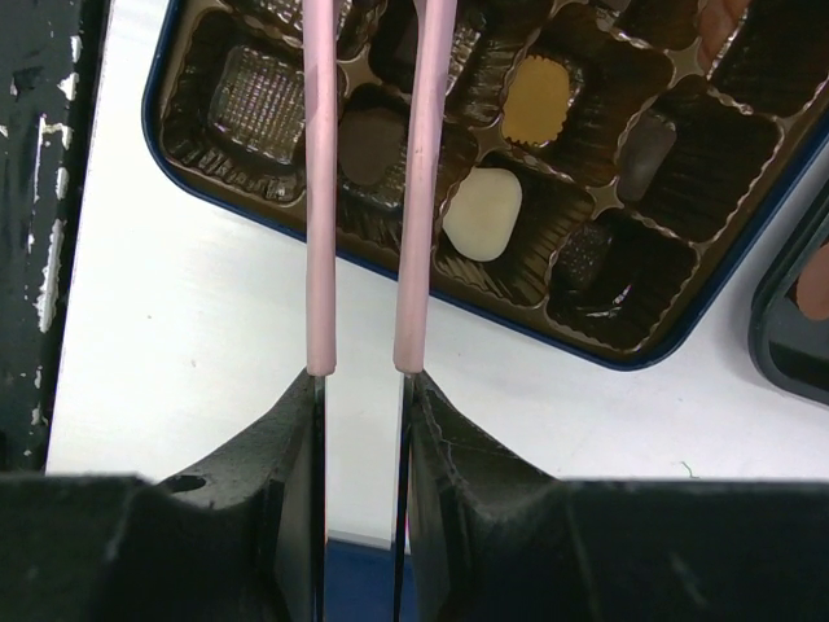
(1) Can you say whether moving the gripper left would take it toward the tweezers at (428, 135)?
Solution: no
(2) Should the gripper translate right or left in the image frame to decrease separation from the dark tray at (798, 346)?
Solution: right
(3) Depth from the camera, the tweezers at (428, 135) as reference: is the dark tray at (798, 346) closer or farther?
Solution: farther
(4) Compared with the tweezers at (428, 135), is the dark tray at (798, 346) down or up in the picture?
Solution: down
